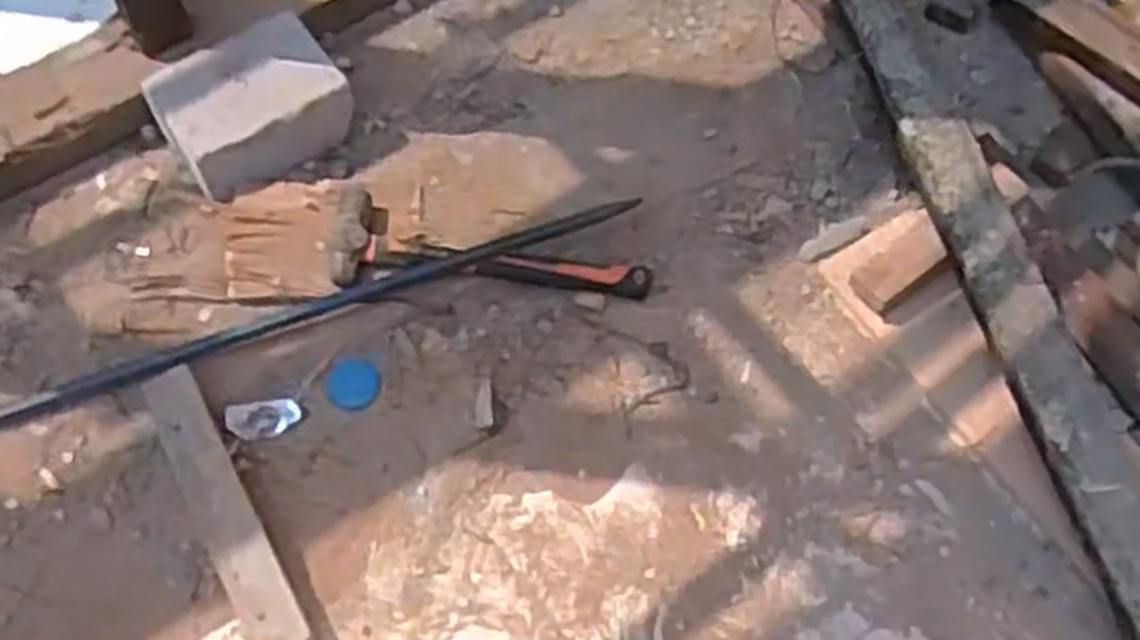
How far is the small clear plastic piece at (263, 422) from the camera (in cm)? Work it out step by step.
Opposite edges: (224, 425), (304, 414)
Physical span parallel to the image plane ≈ 8.7 cm
Span in the image = sqrt((304 - 224)^2 + (425 - 414)^2) = 81 px
Focal length ≈ 1110 px
Depth = focal length * physical span / span in the image = 1110 * 8.7 / 81 = 119.2 cm
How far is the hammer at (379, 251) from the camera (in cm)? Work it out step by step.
Opposite edges: (329, 259), (653, 273)
Physical span parallel to the image plane ≈ 36.9 cm
Span in the image = sqrt((653 - 329)^2 + (273 - 259)^2) = 324 px
Depth = focal length * physical span / span in the image = 1110 * 36.9 / 324 = 126.4 cm
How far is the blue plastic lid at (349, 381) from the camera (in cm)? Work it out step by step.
Opposite edges: (324, 384), (381, 384)
Physical span parallel to the image plane ≈ 6.2 cm
Span in the image = 381 - 324 = 57 px
Depth = focal length * physical span / span in the image = 1110 * 6.2 / 57 = 120.7 cm
